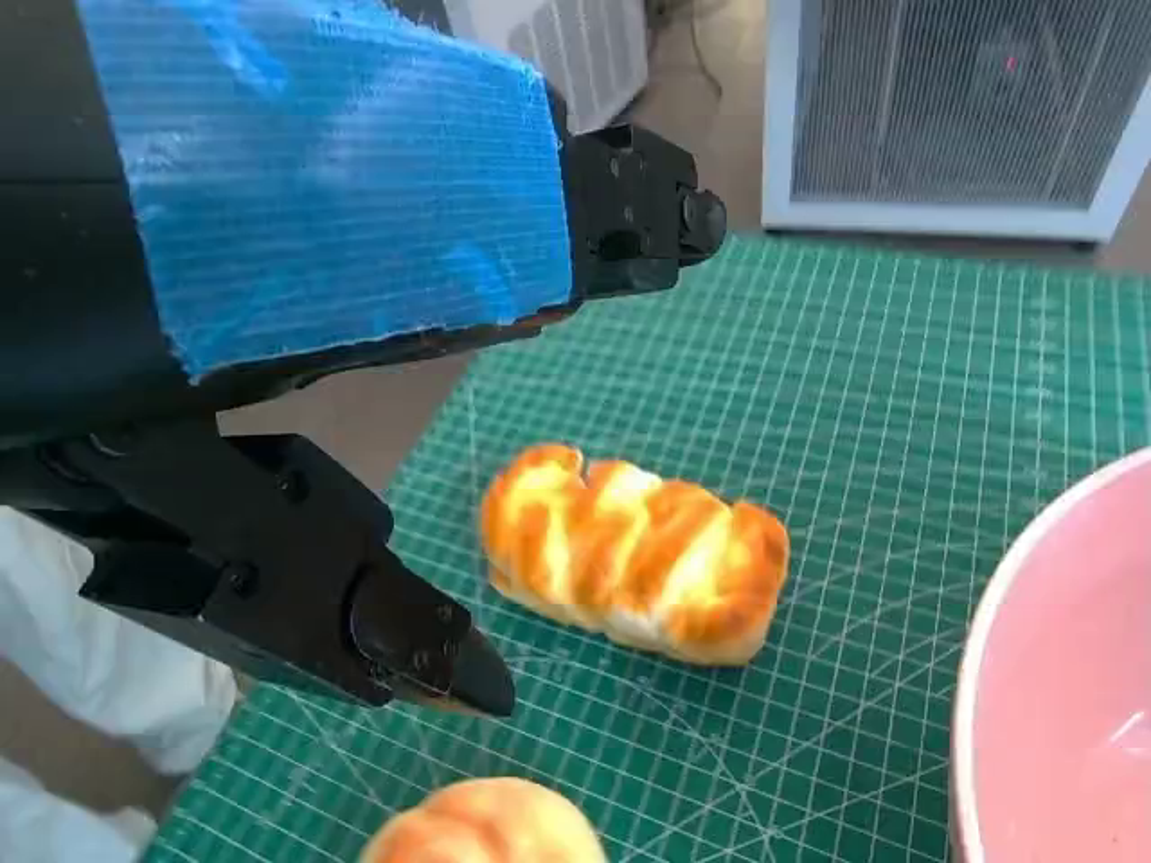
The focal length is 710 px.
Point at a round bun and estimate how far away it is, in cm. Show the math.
Pixel: (488, 829)
Endpoints: (389, 819), (588, 819)
Size in pixels = 588 - 389 = 199 px
Real size ≈ 5.7 cm
Depth = focal length * real size / size in pixels = 710 * 5.7 / 199 = 20.3 cm
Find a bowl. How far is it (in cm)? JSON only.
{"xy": [1070, 667], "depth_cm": 18.1}
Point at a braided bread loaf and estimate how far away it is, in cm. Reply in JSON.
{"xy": [633, 552], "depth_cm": 23.3}
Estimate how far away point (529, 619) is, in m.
0.268
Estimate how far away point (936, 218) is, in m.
1.325
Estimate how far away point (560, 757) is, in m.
0.235
